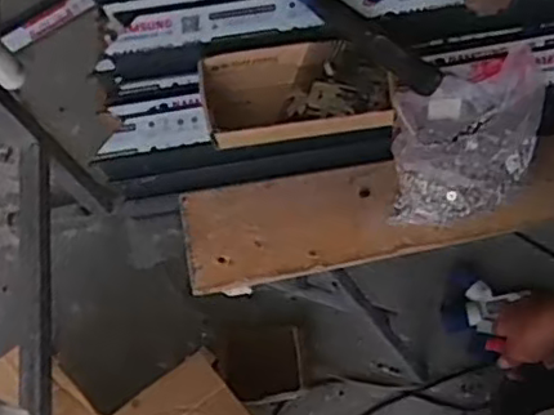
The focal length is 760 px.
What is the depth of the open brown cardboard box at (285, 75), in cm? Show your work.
Edges: (208, 121), (388, 96)
Actual span ≈ 19.4 cm
Apparent span = √((388 − 208)² + (121 − 96)²) = 182 px
Depth = focal length × actual span / apparent span = 760 × 19.4 / 182 = 81.0 cm
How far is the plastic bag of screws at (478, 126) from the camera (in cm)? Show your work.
Edges: (529, 49), (397, 222)
Actual span ≈ 23.4 cm
Apparent span = √((529 − 397)² + (222 − 49)²) = 218 px
Depth = focal length × actual span / apparent span = 760 × 23.4 / 218 = 81.6 cm
